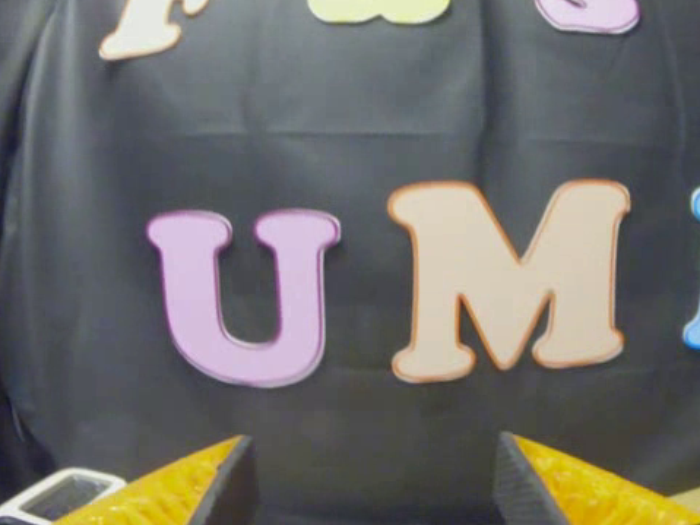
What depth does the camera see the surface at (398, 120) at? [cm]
~66.8 centimetres
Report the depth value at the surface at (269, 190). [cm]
~69.2 centimetres
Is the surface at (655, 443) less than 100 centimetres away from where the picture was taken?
yes
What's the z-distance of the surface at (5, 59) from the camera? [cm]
~71.8 centimetres
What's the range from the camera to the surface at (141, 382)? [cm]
~73.0 centimetres
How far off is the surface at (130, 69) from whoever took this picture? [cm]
~73.2 centimetres
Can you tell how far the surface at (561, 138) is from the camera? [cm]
~64.0 centimetres
